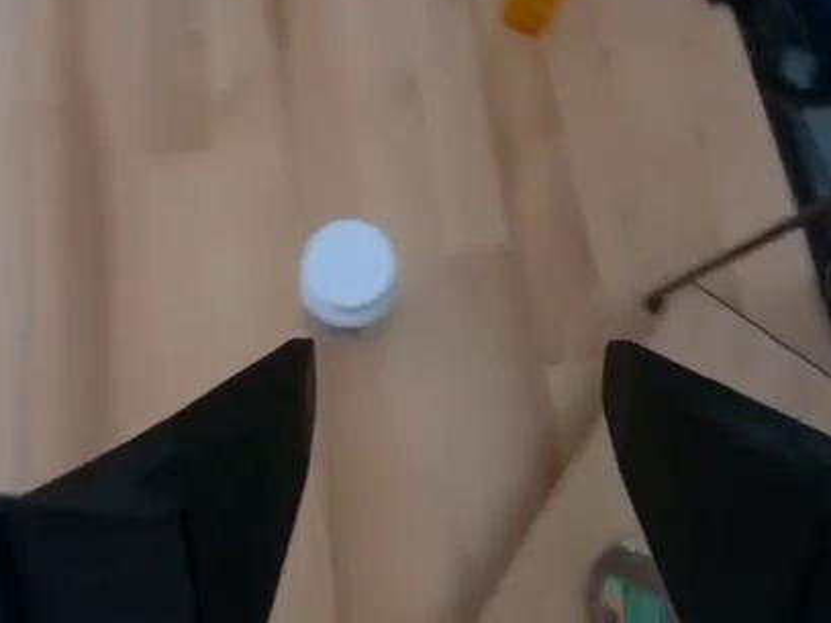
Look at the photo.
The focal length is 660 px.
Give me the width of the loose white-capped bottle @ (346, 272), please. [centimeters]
roughly 4.6 centimeters

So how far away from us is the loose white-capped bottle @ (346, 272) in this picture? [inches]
The camera is 12.3 inches from the loose white-capped bottle @ (346, 272).

